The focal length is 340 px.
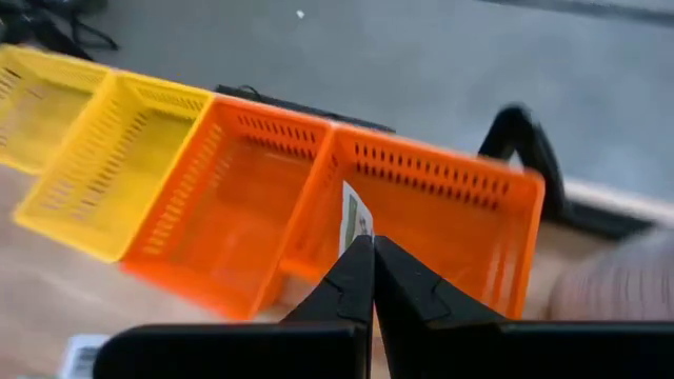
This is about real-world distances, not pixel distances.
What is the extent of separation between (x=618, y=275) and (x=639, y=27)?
1605mm

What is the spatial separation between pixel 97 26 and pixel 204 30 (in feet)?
1.845

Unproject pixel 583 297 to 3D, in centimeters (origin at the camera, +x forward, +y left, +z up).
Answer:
(22.4, -15.9, -7.1)

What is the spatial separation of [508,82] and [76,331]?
1.384 meters

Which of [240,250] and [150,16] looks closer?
[240,250]

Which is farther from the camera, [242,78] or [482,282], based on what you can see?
[242,78]

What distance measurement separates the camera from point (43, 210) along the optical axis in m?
0.282

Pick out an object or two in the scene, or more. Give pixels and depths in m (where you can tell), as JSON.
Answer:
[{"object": "packet", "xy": [357, 219]}, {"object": "red trays", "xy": [443, 200], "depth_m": 0.280}]

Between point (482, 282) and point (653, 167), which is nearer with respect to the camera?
point (482, 282)

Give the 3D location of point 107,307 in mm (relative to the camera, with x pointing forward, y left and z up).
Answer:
(287, 202, -100)

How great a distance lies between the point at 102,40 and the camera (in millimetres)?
1579

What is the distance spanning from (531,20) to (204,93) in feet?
4.945

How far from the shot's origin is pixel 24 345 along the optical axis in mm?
283

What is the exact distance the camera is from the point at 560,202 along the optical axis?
0.236 m

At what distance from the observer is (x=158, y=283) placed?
23.0 cm

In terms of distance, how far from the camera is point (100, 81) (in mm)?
330

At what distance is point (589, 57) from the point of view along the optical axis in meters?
1.267

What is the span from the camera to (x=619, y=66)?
1.239 metres
